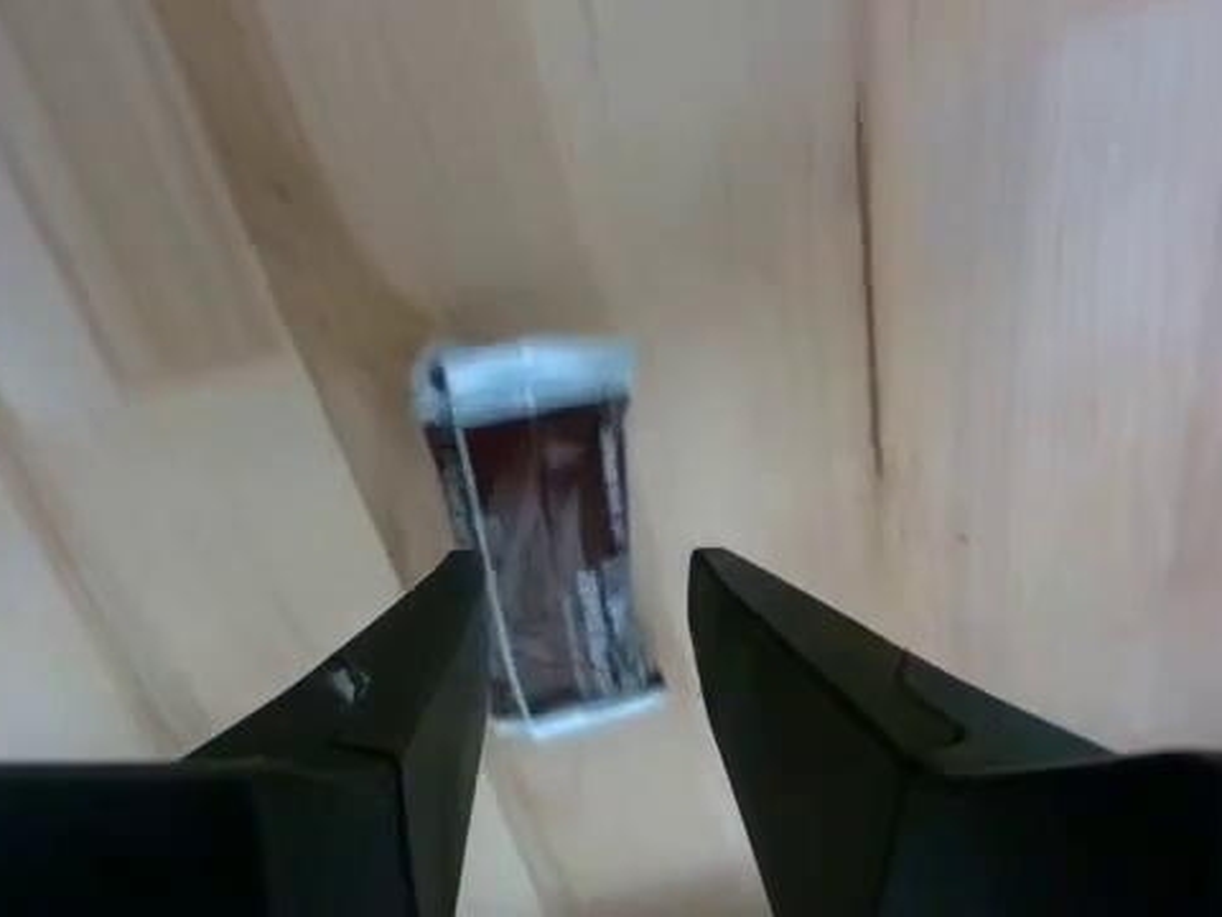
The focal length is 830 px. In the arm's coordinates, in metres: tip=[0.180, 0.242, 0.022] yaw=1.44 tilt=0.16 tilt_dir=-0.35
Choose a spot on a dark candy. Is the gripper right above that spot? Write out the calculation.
Dark candy: pixel (568, 668)
Spot straight below the gripper: (610, 519)
Gap right in the image ≈ -0.006 m
Gap up in the image ≈ -0.028 m
Image right, in the arm's axes = (cos(yaw), sin(yaw)) = (cos(1.44), sin(1.44)) = (0.130, 0.991)
Image up, in the arm's axes = (-sin(yaw), cos(yaw)) = (-0.991, 0.130)
Move = gap right × image right + gap up × image up = -0.006 × (0.130, 0.991) + (-0.028) × (-0.991, 0.130) = (0.027, -0.010) m
Goal = tip + move = (0.180, 0.242) + (0.027, -0.010) = (0.207, 0.232) m
Distance to move = √(0.027² + (-0.010)²) = 0.029 m
Lined up (within 0.02 m)? 0.029 ≥ 0.02, so no
